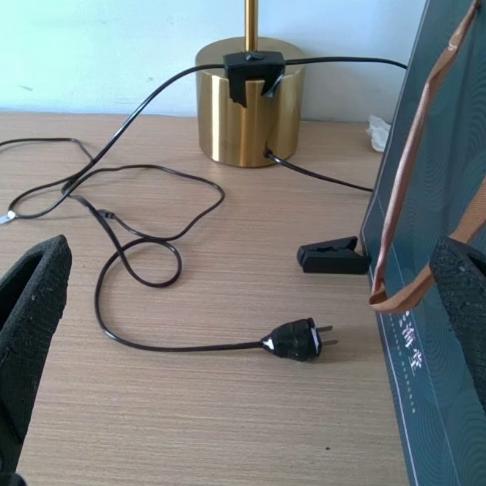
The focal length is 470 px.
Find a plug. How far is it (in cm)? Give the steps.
Location: (292, 341)
Edges: (292, 322), (305, 361)
Size in the image = sqrt((305 - 292)**2 + (361 - 322)**2) = 41 px
Physical size ~ 3.1 cm
Depth = focal length * physical size / size in the image = 470 * 3.1 / 41 = 35.5 cm
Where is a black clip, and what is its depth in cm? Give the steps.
Location: (328, 257)
Edges: (297, 255), (363, 255)
Size in the image = 363 - 297 = 66 px
Physical size ~ 5.9 cm
Depth = focal length * physical size / size in the image = 470 * 5.9 / 66 = 42.0 cm
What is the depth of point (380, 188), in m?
0.416
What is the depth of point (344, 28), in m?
0.544
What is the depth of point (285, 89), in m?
0.492
